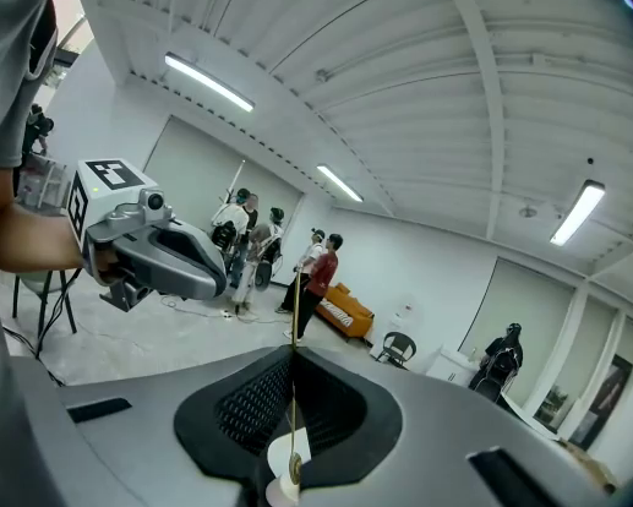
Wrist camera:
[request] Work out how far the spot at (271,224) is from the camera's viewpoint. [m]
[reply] 2.5 m
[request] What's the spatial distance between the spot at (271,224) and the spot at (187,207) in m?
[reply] 1.9 m
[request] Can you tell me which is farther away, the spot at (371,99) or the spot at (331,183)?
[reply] the spot at (331,183)
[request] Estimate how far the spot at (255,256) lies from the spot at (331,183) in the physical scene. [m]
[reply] 2.5 m
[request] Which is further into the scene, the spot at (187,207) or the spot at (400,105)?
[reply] the spot at (187,207)
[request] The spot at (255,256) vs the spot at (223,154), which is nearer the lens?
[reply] the spot at (255,256)
